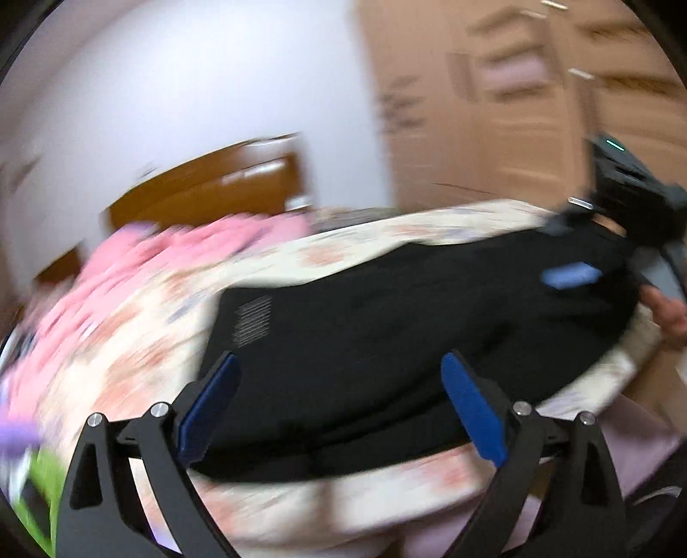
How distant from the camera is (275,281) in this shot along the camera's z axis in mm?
436

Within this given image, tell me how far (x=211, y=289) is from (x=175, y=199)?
1.612m

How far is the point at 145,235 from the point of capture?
1.422 metres

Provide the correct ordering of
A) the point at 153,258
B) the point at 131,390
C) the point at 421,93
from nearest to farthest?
the point at 131,390
the point at 421,93
the point at 153,258

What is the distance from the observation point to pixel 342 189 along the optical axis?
1.887 meters

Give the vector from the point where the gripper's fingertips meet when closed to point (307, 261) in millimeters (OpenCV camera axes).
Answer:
(-66, -75, 361)

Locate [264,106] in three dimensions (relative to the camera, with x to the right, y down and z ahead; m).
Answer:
(-0.565, -1.276, 1.548)

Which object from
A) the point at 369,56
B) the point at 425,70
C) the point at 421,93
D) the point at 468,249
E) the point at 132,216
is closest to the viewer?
the point at 468,249

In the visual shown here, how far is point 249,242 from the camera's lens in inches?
46.74

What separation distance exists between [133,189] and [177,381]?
219.7 centimetres

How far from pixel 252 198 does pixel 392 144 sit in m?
1.002

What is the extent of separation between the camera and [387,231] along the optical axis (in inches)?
21.98

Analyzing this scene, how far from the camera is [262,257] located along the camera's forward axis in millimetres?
567

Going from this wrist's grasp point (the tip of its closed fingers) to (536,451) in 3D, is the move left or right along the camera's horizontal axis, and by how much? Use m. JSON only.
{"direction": "right", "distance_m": 0.051}

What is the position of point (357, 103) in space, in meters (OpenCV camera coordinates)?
(0.113, -1.316, 1.620)

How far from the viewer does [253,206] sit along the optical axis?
5.489 ft

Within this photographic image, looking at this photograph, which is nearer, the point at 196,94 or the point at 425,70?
the point at 425,70

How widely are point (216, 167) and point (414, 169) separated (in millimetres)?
1337

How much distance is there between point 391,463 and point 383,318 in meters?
0.111

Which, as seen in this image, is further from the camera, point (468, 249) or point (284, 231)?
point (284, 231)

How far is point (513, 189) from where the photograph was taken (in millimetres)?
657

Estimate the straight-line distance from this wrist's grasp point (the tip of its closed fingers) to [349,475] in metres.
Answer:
0.093

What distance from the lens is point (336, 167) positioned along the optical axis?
181.6 cm

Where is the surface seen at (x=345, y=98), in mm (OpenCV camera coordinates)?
(18, -1342, 1595)

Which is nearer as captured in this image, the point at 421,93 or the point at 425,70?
the point at 425,70

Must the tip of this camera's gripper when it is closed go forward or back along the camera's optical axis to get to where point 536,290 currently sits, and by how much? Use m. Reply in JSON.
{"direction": "forward", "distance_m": 0.102}

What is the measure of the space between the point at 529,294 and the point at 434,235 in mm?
285
